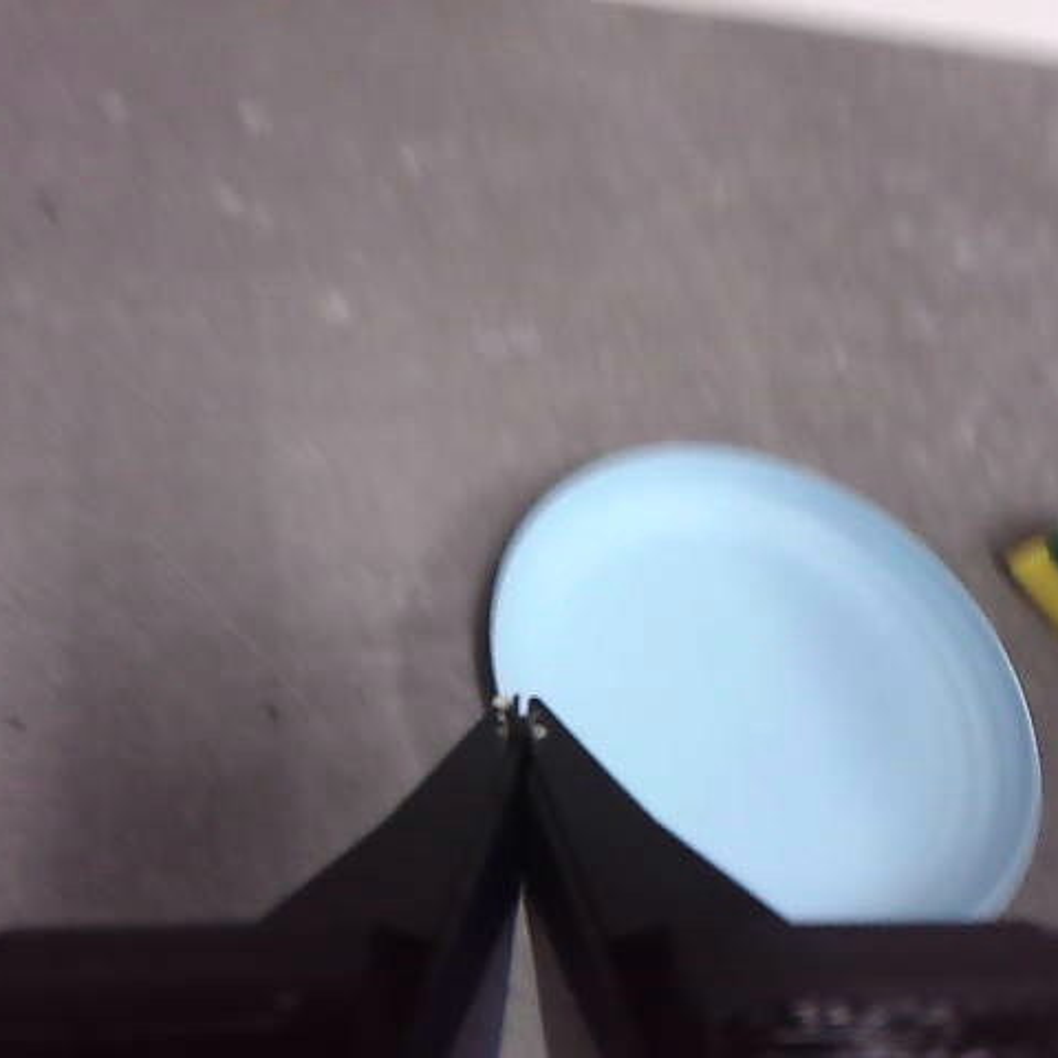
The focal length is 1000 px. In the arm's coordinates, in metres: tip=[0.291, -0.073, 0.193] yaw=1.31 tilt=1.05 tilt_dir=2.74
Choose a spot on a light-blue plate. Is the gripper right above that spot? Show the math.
Light-blue plate: at (761, 686)
Where the gripper would land: (362, 1042)
Gap right in the picture ≈ 0.132 m
Gap up in the picture ≈ 0.121 m
Picture right, in the arm's axes = (cos(yaw), sin(yaw)) = (cos(1.31), sin(1.31)) = (0.258, 0.966)
Picture up, in the arm's axes = (-sin(yaw), cos(yaw)) = (-0.966, 0.258)
Move = gap right * picture right + gap up * picture up = 0.132 * (0.258, 0.966) + 0.121 * (-0.966, 0.258) = (-0.083, 0.159) m
Target = tip + move = (0.291, -0.073) + (-0.083, 0.159) = (0.208, 0.086) m
Distance to move = sqrt((-0.083)^2 + 0.159^2) = 0.179 m
Lined up (within 0.02 m)? 0.179 >= 0.02, so no
